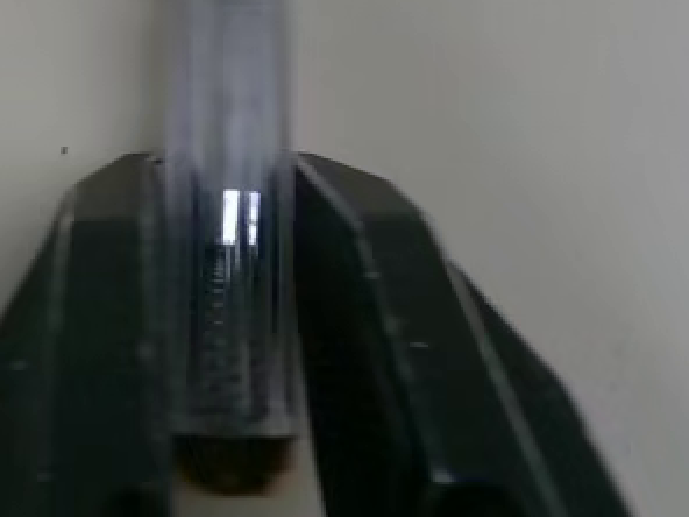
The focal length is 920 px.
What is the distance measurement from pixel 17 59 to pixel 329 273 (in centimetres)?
4.2

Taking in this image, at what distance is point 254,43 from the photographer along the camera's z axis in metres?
0.097

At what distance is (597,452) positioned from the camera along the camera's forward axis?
67 millimetres

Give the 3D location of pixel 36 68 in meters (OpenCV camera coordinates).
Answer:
(-0.033, -0.020, 0.092)

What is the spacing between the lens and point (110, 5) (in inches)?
3.73

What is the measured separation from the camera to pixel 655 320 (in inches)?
4.22

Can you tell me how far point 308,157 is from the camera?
0.319ft

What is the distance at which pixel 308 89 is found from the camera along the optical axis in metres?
0.099

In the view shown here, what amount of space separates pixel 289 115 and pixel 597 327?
40 mm

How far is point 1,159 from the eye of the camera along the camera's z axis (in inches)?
3.53

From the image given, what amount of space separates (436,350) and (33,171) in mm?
46

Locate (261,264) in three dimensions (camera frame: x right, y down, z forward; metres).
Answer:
(-0.008, 0.000, 0.092)

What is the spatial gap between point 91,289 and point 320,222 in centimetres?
2.4

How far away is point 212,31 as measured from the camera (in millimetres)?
97

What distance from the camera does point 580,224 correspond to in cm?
10.6

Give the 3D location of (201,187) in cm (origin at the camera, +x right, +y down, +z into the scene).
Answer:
(-1.5, -0.7, 9.4)
